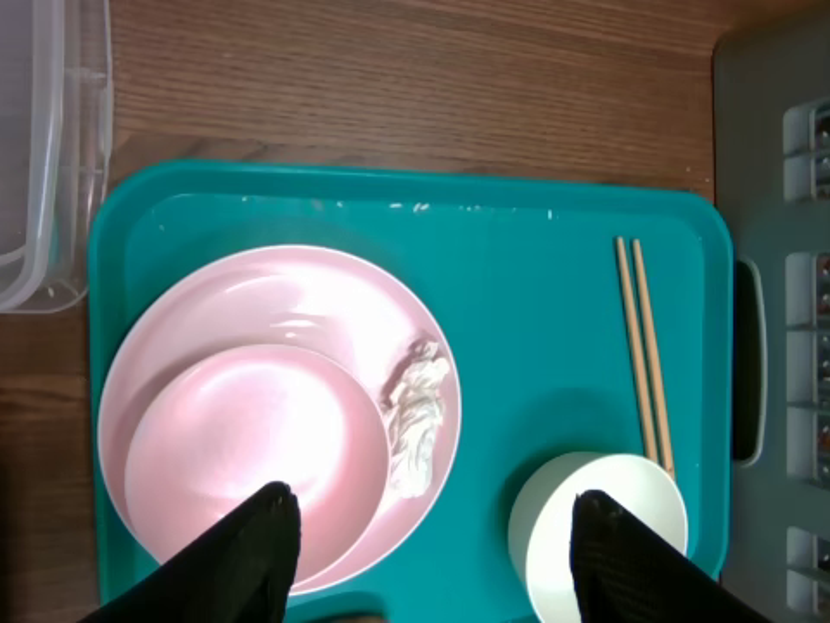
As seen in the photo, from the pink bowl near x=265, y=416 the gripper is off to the right.
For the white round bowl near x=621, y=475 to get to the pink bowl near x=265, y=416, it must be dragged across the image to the left.
